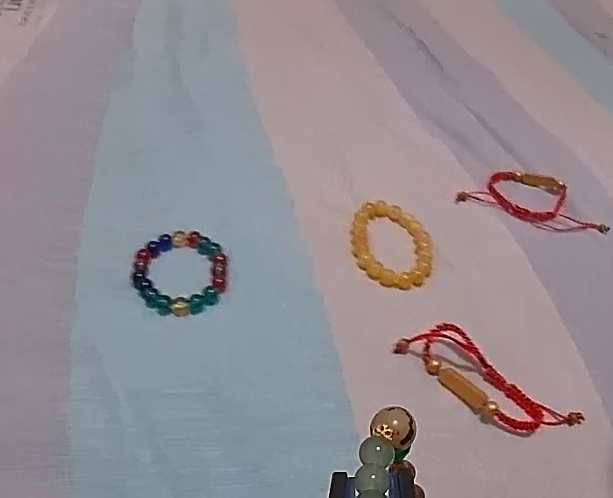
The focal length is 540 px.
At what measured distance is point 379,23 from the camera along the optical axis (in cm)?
70.0

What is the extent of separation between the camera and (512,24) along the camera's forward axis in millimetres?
777

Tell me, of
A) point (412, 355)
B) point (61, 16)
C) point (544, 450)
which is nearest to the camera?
point (544, 450)

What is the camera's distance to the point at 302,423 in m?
0.253

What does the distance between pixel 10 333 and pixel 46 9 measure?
2.281 ft

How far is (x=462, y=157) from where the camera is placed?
447mm

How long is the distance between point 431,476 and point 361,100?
380 mm

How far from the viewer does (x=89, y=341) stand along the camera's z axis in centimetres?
28.2

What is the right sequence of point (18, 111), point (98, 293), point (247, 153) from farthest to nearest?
point (18, 111), point (247, 153), point (98, 293)

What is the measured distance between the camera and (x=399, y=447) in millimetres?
125

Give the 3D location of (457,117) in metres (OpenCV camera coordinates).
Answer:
(0.143, -0.134, 0.508)

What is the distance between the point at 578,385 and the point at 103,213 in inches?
12.99

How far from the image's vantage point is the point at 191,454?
0.781ft

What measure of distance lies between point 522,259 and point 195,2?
617 mm

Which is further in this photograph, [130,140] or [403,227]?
[130,140]

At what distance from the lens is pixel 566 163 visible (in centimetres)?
46.6

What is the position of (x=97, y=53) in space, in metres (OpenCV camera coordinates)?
(-0.256, -0.247, 0.598)

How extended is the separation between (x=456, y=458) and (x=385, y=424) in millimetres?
137

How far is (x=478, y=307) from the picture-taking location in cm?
31.5

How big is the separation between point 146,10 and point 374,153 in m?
0.484

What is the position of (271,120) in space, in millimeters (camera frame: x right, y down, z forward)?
(-33, -116, 475)

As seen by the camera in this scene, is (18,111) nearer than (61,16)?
Yes

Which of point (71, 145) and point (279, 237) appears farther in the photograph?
point (71, 145)
